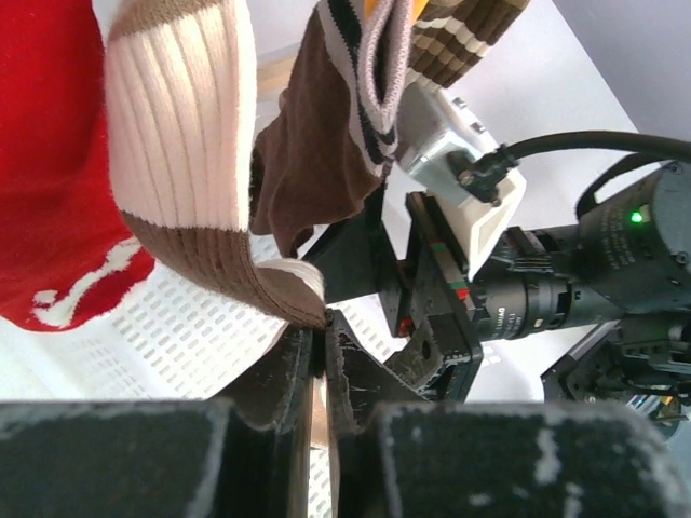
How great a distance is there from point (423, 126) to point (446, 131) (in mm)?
12

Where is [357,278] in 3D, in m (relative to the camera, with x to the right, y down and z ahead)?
(0.008, 0.013, 0.302)

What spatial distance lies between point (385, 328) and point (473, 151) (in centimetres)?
31.6

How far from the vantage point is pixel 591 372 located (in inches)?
21.18

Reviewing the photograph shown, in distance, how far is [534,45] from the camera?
2.119 ft

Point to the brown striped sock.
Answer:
[339,119]

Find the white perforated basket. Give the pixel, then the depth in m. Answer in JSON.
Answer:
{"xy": [178, 335], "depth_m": 0.401}

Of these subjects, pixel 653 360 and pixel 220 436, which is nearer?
pixel 220 436

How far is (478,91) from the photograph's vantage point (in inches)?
23.28

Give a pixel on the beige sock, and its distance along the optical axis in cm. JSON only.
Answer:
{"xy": [178, 140], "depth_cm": 11.3}

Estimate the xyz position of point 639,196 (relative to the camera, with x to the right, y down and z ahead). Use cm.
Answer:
(11.8, -2.5, 19.1)

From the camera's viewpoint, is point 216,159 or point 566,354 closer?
point 216,159

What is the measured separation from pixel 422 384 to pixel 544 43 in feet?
2.066

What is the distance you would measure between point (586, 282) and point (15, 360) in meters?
0.409

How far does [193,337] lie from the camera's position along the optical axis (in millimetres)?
405

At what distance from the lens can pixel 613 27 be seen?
0.690 m

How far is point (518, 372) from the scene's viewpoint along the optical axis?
515 millimetres

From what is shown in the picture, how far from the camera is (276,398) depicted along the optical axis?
0.252 feet

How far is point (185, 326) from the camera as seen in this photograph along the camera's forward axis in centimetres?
40.5

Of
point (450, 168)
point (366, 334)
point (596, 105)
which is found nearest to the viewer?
point (450, 168)
